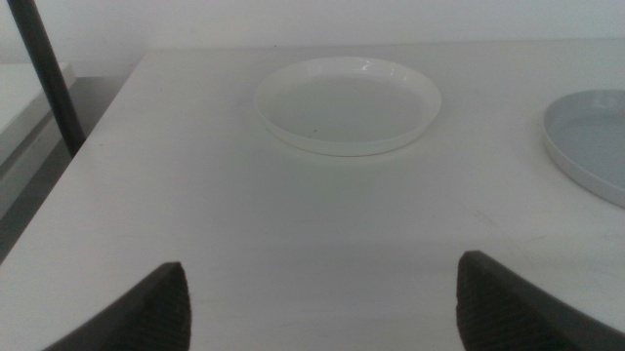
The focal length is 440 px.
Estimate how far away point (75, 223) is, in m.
0.325
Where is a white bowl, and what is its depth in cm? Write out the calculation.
Location: (346, 106)
Opposite edges: (256, 106), (439, 106)
Size in pixels = 439 - 256 = 183 px
Actual size ~ 18.1 cm
Depth = focal length * actual size / size in pixels = 440 * 18.1 / 183 = 43.5 cm
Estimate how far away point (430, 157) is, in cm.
38.6
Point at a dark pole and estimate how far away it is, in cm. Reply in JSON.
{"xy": [26, 18], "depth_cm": 34.7}
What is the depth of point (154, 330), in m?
0.096
